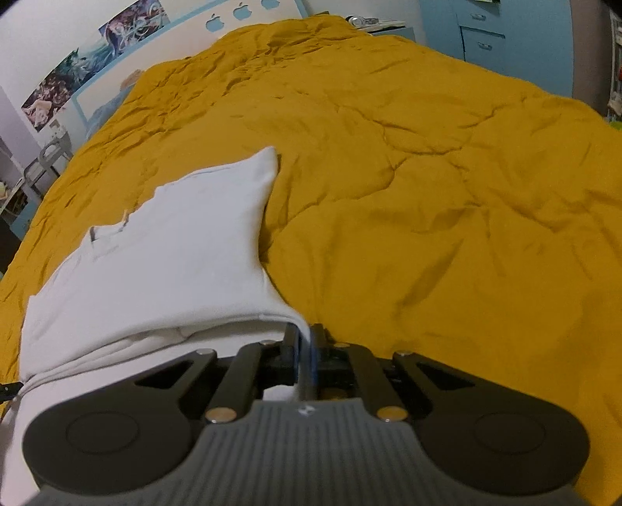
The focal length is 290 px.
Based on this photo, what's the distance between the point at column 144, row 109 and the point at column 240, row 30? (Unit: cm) Roughly 60.9 centimeters.
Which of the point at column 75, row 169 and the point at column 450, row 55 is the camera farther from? The point at column 450, row 55.
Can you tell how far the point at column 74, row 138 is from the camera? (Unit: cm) Roughly 142.1 centimeters.
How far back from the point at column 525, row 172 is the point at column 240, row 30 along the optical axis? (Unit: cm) Roughly 88.2 centimeters.
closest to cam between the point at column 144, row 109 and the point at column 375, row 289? The point at column 375, row 289.
